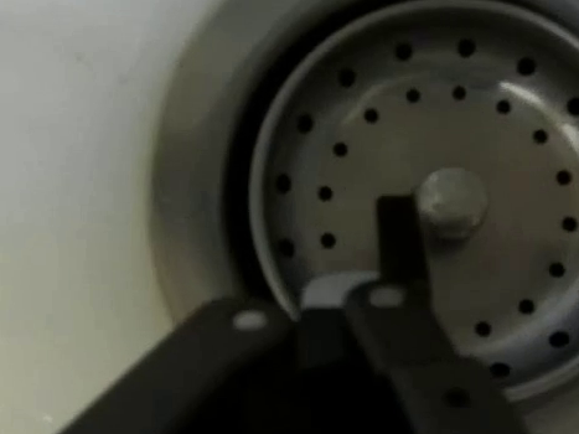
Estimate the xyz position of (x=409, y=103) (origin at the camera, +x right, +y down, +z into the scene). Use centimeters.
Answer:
(2.4, -2.2, 17.6)

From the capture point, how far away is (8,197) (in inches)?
6.83

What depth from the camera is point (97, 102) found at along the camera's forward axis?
172 millimetres

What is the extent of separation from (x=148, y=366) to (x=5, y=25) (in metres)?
0.09

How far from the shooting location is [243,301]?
0.12 meters

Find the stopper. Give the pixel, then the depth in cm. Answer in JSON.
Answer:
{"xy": [393, 154], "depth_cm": 17.7}

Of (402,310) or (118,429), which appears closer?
(118,429)

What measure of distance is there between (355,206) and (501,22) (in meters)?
0.04

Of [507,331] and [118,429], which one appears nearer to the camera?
[118,429]

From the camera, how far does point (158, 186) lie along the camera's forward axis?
0.17 meters

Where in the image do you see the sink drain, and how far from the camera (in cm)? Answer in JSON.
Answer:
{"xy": [201, 88], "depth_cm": 17.2}

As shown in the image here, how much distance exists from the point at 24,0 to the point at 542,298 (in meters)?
0.11

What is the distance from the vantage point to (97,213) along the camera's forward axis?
0.568 ft

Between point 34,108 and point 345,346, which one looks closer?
point 345,346

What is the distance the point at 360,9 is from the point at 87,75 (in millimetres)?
53

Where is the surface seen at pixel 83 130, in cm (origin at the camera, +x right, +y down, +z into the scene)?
(-3.8, -1.6, 17.2)

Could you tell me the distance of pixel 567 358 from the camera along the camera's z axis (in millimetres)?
174

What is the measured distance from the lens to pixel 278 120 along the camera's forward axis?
0.17 m

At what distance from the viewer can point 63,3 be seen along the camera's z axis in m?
0.17
